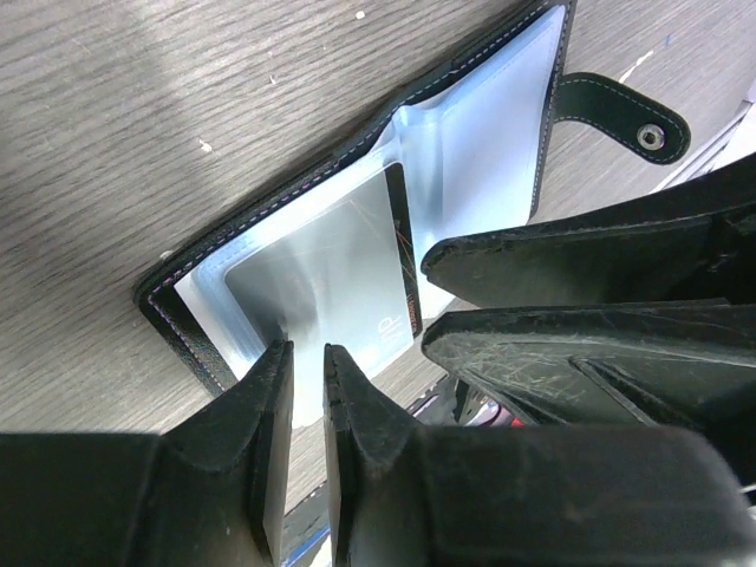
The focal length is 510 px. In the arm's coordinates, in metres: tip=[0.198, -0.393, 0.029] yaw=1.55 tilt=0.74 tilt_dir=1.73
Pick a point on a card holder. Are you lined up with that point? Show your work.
Card holder: pixel (300, 272)
Going straight down, the gripper lands at: (294, 339)
Offset right in the picture: about 0.004 m
Offset up in the picture: about 0.023 m
Picture right, in the arm's axes = (cos(yaw), sin(yaw)) = (cos(1.55), sin(1.55)) = (0.021, 1.000)
Picture up, in the arm's axes = (-sin(yaw), cos(yaw)) = (-1.000, 0.021)
Move = offset right * picture right + offset up * picture up = 0.004 * (0.021, 1.000) + 0.023 * (-1.000, 0.021) = (-0.023, 0.004) m
Goal = tip + move = (0.198, -0.393) + (-0.023, 0.004) = (0.175, -0.389) m
Distance to move = sqrt((-0.023)^2 + 0.004^2) = 0.023 m
Lined up (within 0.02 m)? 0.023 >= 0.02, so no
